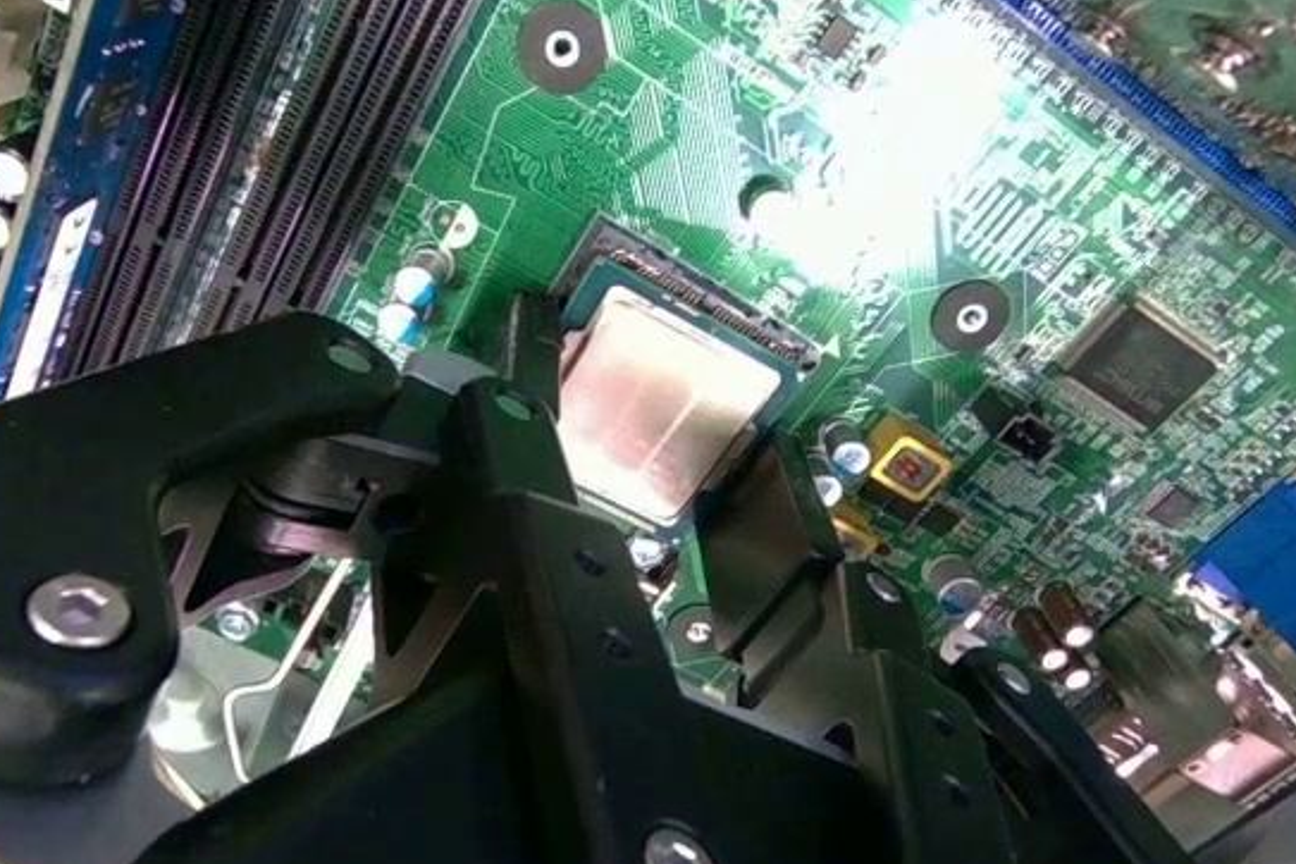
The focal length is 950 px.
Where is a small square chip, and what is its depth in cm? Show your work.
Location: (1137, 363)
Edges: (1108, 404), (1172, 324)
Size in the image = √((1172 - 1108)² + (404 - 324)²) = 102 px
Actual size ≈ 1.5 cm
Distance from the camera = focal length · actual size / size in the image = 950 · 1.5 / 102 = 14.0 cm
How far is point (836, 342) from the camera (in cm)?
15.1
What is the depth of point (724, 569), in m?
0.149
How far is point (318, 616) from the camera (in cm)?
17.0
